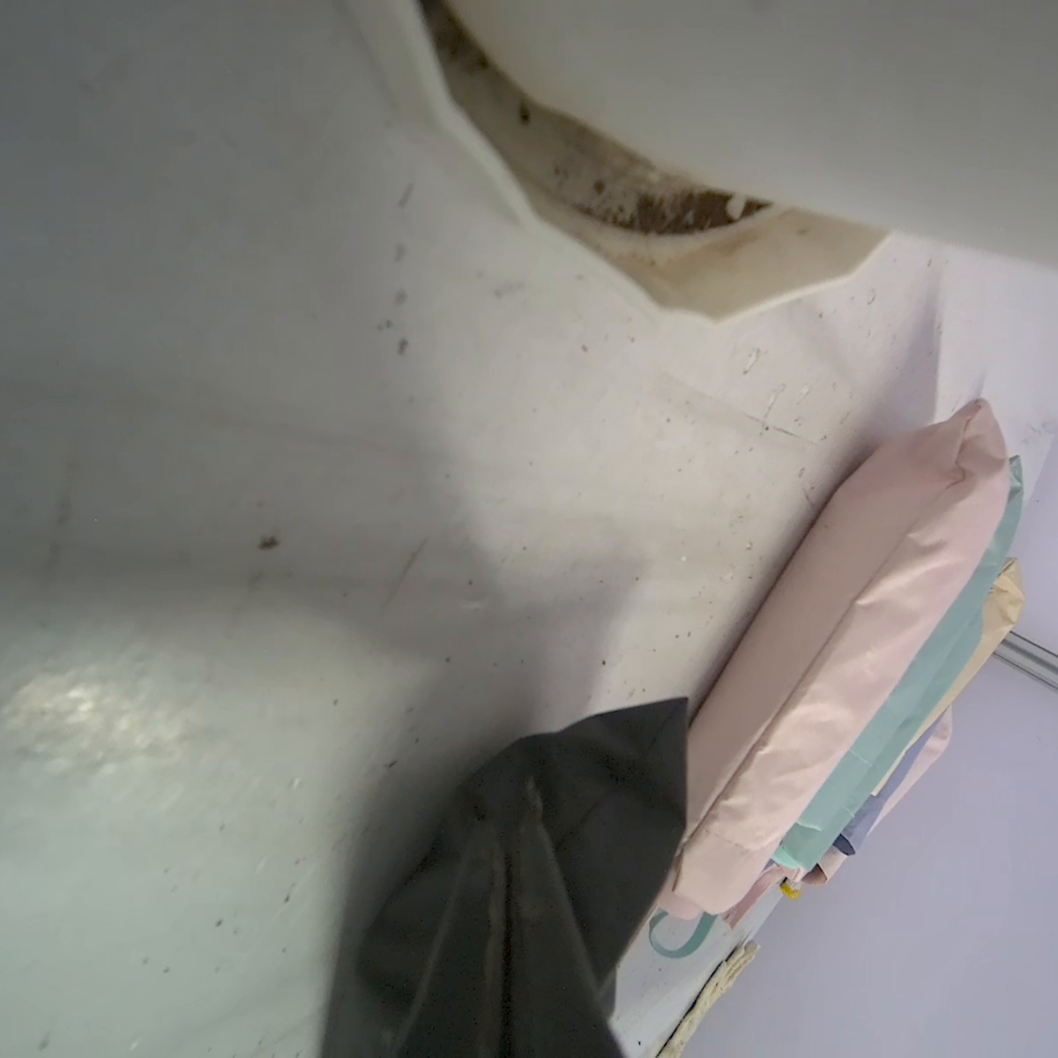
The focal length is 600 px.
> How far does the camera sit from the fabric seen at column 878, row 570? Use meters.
Close to 0.176 m.
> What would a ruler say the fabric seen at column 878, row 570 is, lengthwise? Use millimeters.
162 mm, roughly.
